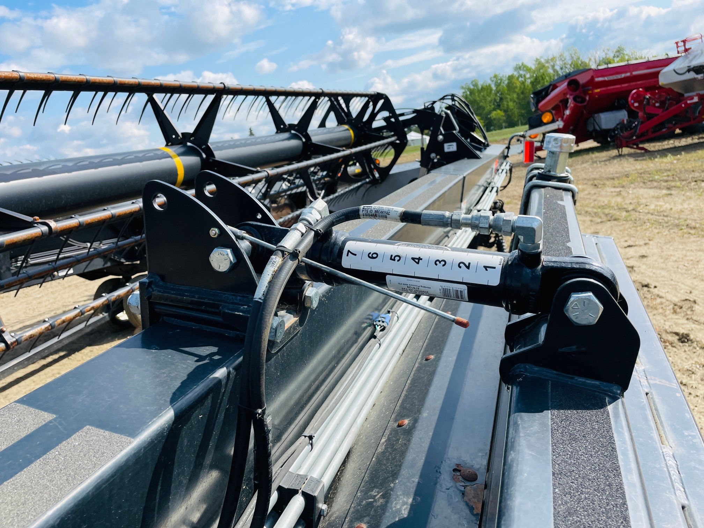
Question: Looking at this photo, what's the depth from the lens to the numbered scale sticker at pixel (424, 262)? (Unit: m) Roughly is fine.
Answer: About 0.57 metres.

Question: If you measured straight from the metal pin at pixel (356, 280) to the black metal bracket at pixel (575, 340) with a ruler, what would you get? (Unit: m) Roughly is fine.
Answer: Best guess: 0.20 metres.

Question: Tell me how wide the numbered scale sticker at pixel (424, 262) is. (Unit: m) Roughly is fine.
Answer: Probably around 0.03 metres.

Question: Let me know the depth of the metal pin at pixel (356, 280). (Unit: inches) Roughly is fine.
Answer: The camera is 22 inches from the metal pin at pixel (356, 280).

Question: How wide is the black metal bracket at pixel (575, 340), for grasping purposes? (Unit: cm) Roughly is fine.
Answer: That'd be about 12 centimetres.

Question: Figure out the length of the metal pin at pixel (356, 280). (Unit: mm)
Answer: close to 236 millimetres

